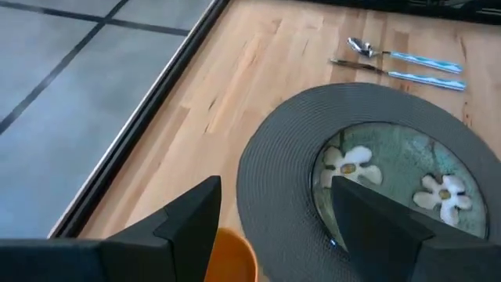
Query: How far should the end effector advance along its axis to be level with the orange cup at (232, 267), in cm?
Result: 12.8
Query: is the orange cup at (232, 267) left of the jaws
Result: Yes.
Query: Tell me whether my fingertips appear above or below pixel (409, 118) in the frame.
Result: Below.
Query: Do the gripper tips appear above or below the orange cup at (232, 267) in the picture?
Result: Above.
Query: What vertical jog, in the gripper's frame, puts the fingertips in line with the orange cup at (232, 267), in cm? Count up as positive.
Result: -17.9
